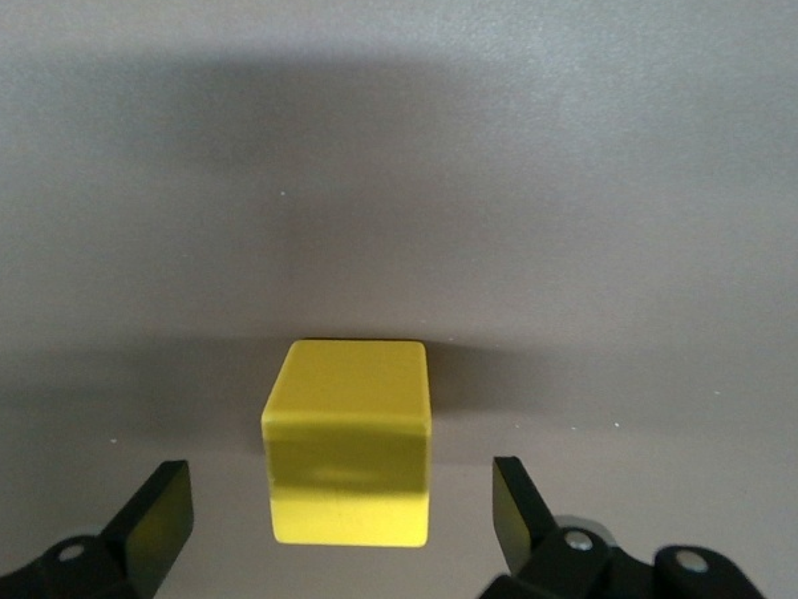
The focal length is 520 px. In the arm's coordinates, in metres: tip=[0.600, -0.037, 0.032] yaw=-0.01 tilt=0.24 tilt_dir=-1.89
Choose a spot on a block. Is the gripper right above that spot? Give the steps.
Block: pixel (347, 440)
Where the gripper would land: (342, 469)
Error right in the picture ~ 0.003 m
Error up in the picture ~ 0.016 m
Picture right, in the arm's axes = (cos(yaw), sin(yaw)) = (cos(-0.01), sin(-0.01)) = (1.000, -0.010)
Picture up, in the arm's axes = (-sin(yaw), cos(yaw)) = (0.010, 1.000)
Move = error right * picture right + error up * picture up = 0.003 * (1.000, -0.010) + 0.016 * (0.010, 1.000) = (0.003, 0.016) m
New position = tip + move = (0.600, -0.037) + (0.003, 0.016) = (0.603, -0.021) m
Distance to move = sqrt(0.003**2 + 0.016**2) = 0.016 m
Lined up (within 0.02 m)? 0.016 < 0.02, so yes
